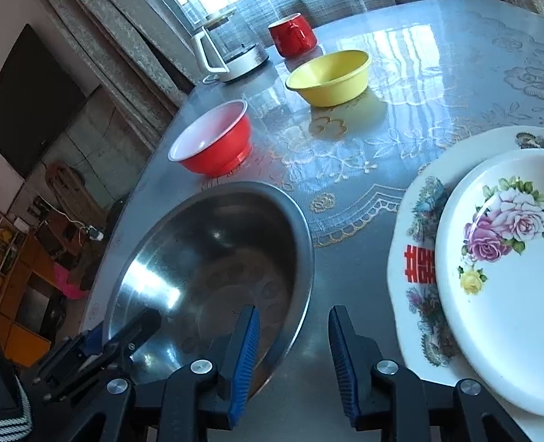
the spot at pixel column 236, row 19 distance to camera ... 53 cm
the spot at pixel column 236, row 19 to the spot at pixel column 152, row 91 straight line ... 68 cm
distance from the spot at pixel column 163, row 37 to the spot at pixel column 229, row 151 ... 88 cm
